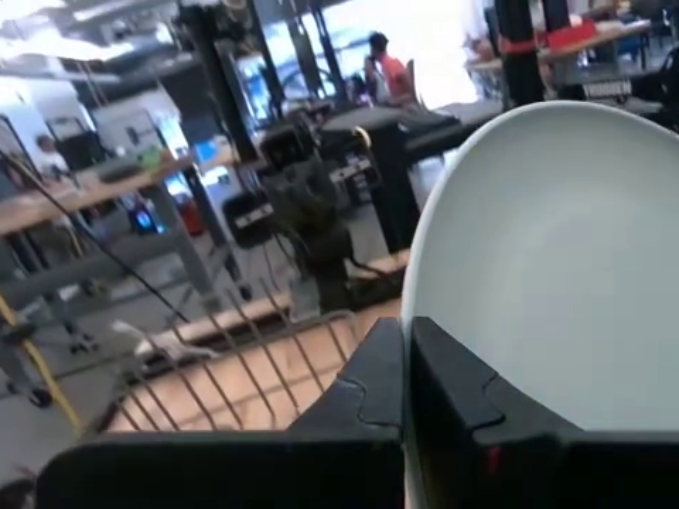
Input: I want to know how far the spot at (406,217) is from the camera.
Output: Estimated at 123.5 centimetres.
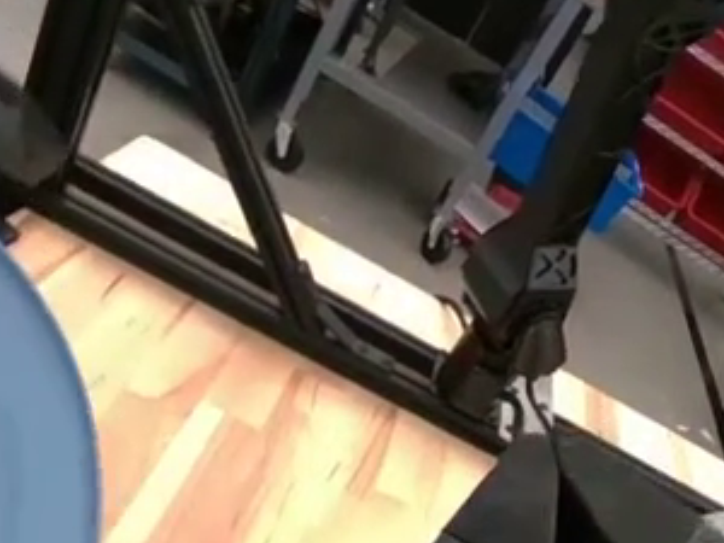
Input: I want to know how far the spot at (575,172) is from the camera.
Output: Estimated at 49.8 centimetres.
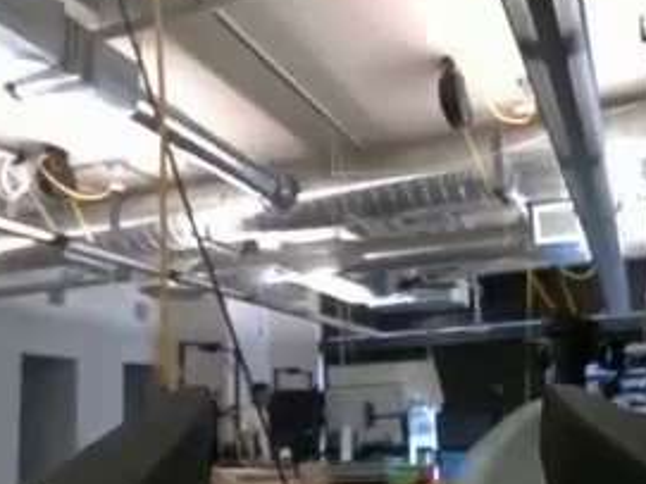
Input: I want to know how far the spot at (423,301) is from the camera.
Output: Estimated at 543.8 centimetres.
